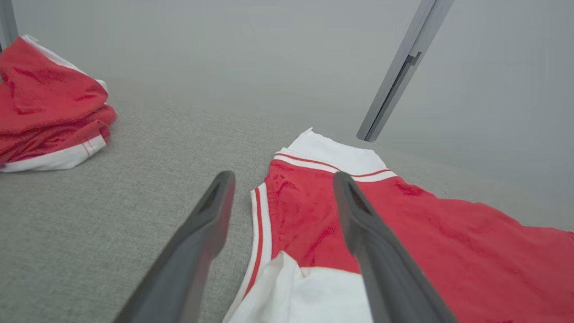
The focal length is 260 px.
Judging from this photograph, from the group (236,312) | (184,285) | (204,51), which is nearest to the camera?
(184,285)

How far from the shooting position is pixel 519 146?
2.388 ft

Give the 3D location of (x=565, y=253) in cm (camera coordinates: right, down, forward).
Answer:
(35.8, 11.9, 30.2)

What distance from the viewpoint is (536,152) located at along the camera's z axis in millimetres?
733

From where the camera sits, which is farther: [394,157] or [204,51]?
[204,51]

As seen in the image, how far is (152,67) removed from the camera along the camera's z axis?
0.69 metres

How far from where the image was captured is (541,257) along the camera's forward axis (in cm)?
28.1

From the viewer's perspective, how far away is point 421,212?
28.3 centimetres

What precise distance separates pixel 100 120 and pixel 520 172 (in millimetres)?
1064

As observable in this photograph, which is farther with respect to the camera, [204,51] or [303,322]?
[204,51]

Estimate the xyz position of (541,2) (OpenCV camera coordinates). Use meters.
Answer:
(0.577, -0.361, 0.531)

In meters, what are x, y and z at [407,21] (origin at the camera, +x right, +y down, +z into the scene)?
(0.282, -0.326, 0.582)

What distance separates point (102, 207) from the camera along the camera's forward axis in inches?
7.85

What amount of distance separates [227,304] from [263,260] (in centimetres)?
3.9

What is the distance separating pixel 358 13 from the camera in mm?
581

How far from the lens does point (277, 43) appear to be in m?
0.63

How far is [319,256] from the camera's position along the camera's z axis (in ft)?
0.67

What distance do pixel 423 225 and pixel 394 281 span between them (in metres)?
0.24

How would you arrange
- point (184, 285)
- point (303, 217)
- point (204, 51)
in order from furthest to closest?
point (204, 51) > point (303, 217) > point (184, 285)

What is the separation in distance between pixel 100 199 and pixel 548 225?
1.874 feet

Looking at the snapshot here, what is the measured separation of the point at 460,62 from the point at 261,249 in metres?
0.70

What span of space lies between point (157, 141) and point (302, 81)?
1.563 ft

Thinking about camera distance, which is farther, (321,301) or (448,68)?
(448,68)
